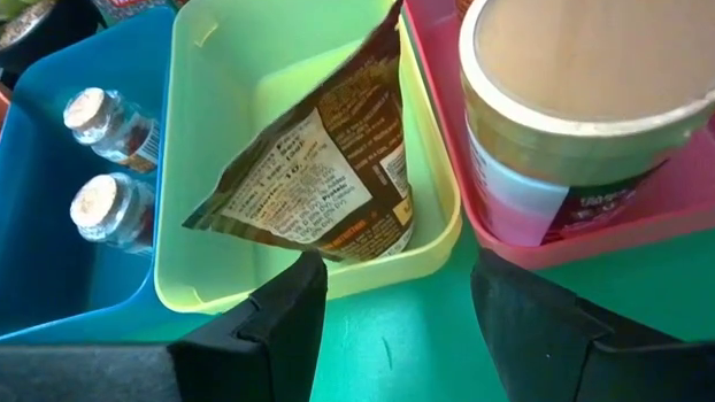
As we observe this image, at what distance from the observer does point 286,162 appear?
0.13 m

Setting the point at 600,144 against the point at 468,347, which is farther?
the point at 468,347

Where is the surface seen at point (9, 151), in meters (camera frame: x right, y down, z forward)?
(-0.227, -0.033, 0.245)

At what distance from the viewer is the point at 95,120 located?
0.774ft

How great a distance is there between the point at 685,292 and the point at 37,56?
48.1 centimetres

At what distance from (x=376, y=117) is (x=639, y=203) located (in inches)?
5.69

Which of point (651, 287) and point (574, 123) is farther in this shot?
point (651, 287)

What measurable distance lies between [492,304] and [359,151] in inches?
3.44

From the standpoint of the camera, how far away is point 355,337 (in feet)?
0.68

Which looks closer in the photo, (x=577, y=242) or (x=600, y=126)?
(x=600, y=126)

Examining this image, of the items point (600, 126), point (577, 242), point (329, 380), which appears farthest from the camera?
point (329, 380)

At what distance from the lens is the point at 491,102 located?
100mm

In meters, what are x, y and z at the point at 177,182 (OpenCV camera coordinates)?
(-0.096, -0.010, 0.199)

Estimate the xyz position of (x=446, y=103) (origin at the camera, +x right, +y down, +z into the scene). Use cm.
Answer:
(5.6, -6.1, 23.3)

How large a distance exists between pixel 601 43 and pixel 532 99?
26 mm

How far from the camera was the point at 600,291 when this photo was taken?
17.7cm

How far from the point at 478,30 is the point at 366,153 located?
0.07m

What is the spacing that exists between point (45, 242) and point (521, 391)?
0.30 m

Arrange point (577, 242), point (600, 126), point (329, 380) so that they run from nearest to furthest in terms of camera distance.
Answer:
1. point (600, 126)
2. point (577, 242)
3. point (329, 380)

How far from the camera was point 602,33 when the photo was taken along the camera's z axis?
104 millimetres

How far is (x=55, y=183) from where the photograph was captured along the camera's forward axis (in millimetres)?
267

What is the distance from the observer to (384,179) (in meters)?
0.17

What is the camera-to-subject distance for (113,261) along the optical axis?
0.897ft
